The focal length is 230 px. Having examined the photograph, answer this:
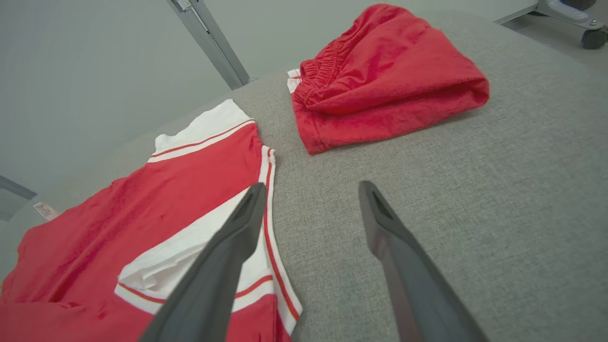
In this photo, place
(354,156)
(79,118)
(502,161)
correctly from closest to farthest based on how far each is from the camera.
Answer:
(502,161) → (354,156) → (79,118)

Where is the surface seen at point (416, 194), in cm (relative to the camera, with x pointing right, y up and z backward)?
(8.0, -1.7, -16.4)

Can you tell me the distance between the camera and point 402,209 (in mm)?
161

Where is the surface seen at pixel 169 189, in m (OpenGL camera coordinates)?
(-0.148, -0.022, -0.259)

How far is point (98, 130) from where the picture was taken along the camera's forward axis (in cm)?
73.6

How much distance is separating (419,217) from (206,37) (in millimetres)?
675

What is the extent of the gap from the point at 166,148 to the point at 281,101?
0.563 ft

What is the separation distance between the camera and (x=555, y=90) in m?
0.168

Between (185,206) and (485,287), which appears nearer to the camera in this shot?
(485,287)

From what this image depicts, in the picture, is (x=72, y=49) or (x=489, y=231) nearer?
(x=489, y=231)

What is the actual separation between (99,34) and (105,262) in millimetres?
623

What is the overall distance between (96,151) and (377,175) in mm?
984

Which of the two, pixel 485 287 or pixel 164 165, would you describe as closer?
pixel 485 287

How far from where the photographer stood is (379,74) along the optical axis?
221 millimetres

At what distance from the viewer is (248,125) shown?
0.271 m

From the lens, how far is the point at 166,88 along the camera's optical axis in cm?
68.1

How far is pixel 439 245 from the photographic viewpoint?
0.463ft

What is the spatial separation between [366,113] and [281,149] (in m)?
0.090

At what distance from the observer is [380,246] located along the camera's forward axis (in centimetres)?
8.0

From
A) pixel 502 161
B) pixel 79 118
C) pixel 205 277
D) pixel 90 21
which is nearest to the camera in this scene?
pixel 205 277

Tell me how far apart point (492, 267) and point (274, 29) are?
0.677m

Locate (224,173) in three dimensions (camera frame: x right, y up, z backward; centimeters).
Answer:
(-8.1, -0.4, -24.3)

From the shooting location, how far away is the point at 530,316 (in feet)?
0.354
